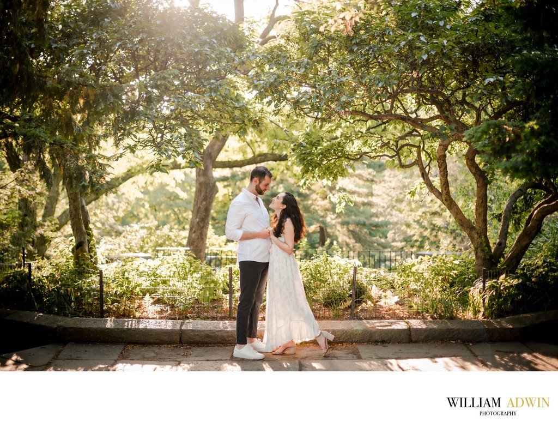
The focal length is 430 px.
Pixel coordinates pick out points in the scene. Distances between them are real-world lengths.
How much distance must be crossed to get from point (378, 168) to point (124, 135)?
1828cm

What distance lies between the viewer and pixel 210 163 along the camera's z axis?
11.5 m

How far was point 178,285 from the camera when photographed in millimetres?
6043

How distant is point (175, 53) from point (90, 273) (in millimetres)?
3306

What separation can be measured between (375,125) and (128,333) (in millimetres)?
4942

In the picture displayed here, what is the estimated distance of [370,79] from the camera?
16.8ft

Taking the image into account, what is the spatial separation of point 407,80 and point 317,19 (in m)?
1.48

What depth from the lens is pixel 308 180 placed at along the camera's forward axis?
6.98 m

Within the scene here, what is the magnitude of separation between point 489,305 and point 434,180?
12.3 ft

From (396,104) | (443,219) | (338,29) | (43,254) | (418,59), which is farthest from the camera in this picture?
(443,219)

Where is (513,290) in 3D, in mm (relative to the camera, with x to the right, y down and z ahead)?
(2930, 878, 5395)

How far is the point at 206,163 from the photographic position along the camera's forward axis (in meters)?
11.5

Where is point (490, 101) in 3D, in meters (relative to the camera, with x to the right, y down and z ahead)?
(2.46, -1.39, 5.04)

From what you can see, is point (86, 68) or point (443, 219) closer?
point (86, 68)

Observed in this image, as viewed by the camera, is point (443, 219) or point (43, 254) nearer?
point (43, 254)

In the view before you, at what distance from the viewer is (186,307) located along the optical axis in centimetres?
564

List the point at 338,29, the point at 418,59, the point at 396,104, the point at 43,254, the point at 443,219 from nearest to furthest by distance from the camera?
the point at 418,59, the point at 338,29, the point at 396,104, the point at 43,254, the point at 443,219

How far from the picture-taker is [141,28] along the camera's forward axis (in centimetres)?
578

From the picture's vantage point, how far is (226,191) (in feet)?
65.1

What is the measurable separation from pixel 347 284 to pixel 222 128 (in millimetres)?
3003

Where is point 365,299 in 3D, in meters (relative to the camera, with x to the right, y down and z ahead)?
(1.22, 1.12, 6.09)

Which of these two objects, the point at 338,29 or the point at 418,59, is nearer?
the point at 418,59

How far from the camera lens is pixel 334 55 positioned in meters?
5.81
